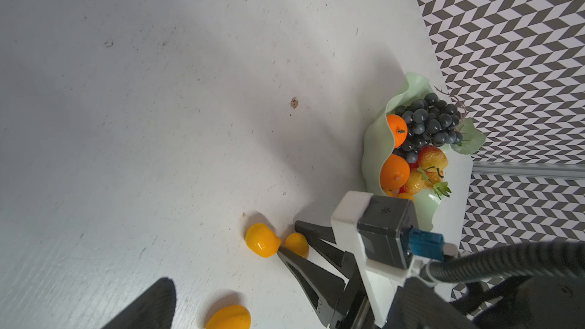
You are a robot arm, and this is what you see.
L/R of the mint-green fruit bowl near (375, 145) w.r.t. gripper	right
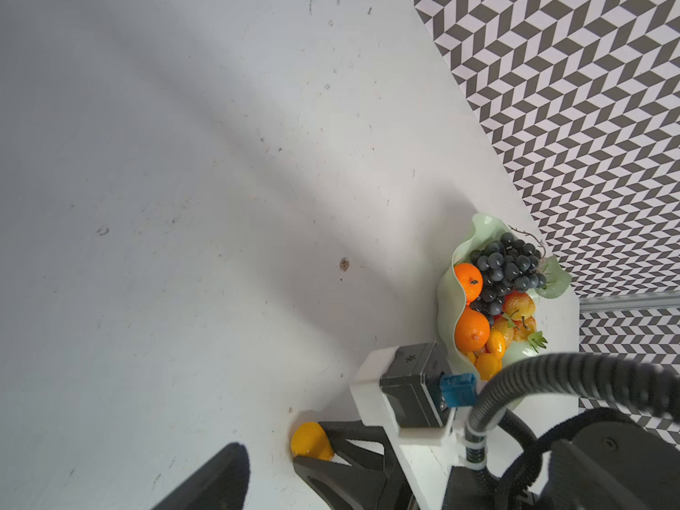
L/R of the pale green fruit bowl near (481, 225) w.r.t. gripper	right
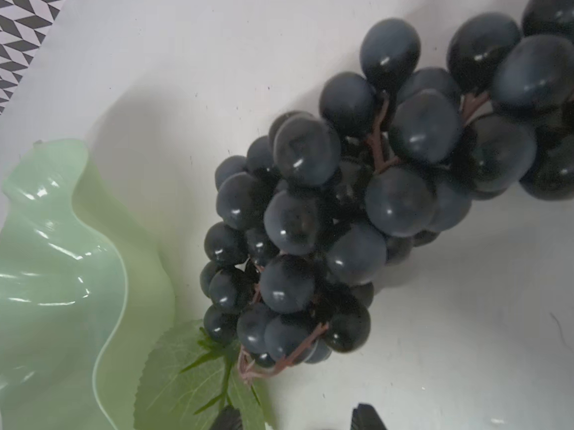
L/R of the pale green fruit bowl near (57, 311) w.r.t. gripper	left
